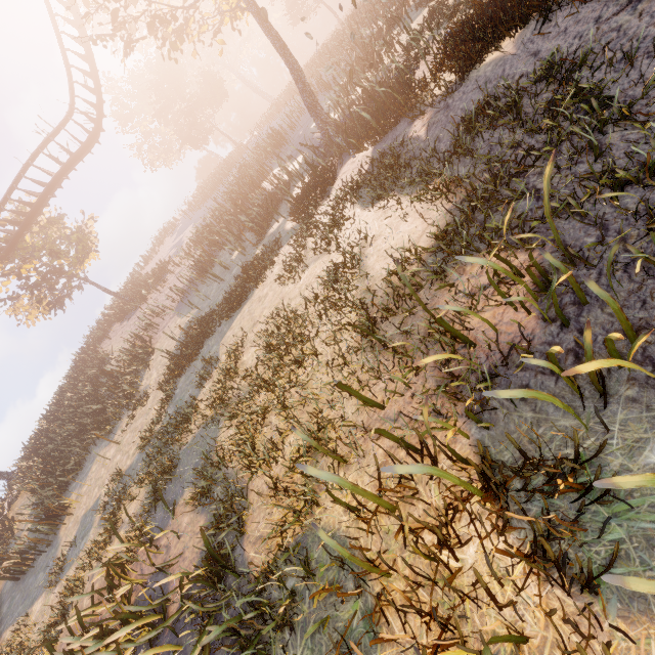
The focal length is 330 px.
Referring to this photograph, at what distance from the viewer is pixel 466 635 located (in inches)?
89.9

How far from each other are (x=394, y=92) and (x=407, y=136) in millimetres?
2323

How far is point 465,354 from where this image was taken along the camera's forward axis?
3623 millimetres

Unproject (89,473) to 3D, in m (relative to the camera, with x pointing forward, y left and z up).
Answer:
(14.74, 10.71, -6.56)

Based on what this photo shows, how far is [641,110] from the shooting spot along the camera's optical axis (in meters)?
3.55

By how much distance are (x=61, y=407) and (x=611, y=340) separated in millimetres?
31745

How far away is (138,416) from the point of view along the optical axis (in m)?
14.0

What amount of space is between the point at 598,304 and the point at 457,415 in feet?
5.12

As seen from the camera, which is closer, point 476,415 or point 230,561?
point 476,415

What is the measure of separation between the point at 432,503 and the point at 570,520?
97 centimetres

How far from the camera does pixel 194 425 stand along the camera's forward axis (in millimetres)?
9070

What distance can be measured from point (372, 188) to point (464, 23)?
599 centimetres

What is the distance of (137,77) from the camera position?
44.7 metres

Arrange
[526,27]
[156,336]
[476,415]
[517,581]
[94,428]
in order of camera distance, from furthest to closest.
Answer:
[156,336], [94,428], [526,27], [476,415], [517,581]

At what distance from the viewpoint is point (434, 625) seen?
2.49 m

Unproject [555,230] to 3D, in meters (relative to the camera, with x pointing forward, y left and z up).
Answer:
(2.97, -2.06, 0.88)

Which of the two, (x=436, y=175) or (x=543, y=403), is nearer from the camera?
(x=543, y=403)

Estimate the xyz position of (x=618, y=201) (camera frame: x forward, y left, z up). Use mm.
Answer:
(3133, -2785, 1209)

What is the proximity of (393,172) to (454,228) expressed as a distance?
3168mm

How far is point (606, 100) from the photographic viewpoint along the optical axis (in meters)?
3.70

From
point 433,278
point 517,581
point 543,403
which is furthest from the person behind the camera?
point 433,278

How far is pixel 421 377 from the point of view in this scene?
3.94 m

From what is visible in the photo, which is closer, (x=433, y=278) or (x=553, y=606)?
(x=553, y=606)
